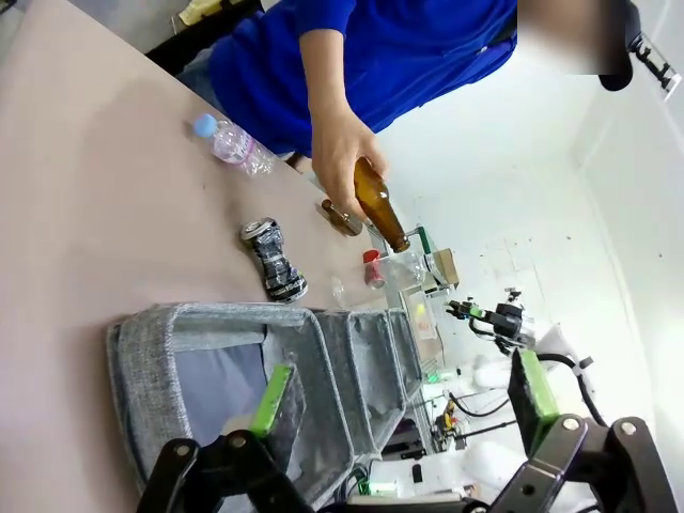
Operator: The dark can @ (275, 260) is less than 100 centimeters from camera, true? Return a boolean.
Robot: true
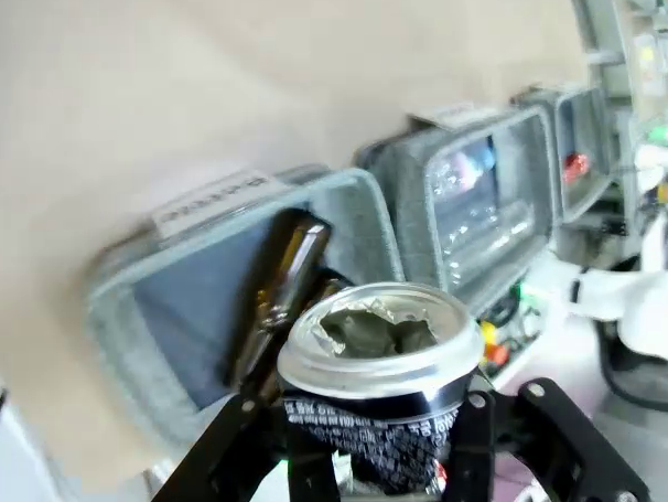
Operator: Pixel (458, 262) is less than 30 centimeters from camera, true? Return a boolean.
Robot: false
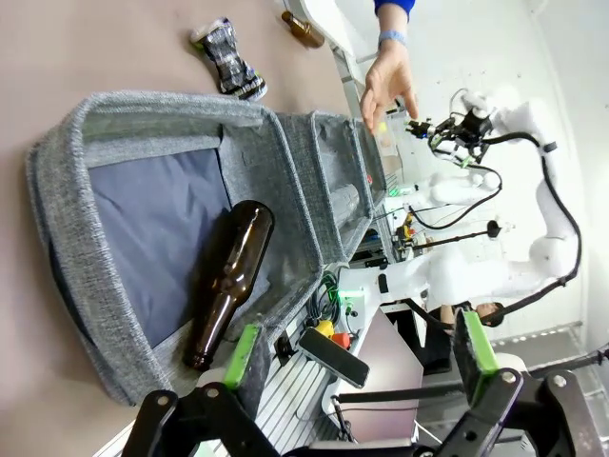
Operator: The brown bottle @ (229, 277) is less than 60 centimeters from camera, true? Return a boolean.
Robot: true
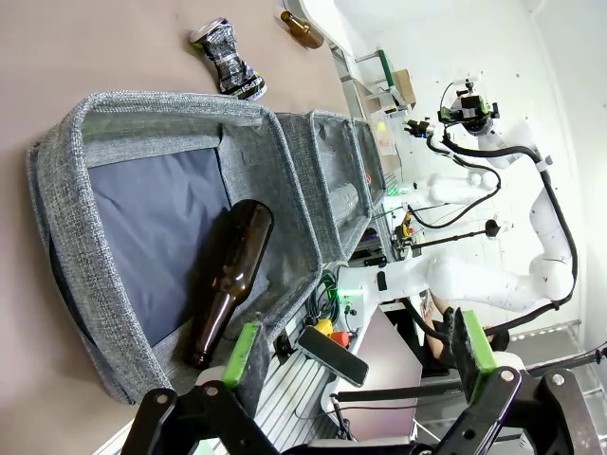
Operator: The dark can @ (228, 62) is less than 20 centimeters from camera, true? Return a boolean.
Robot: false
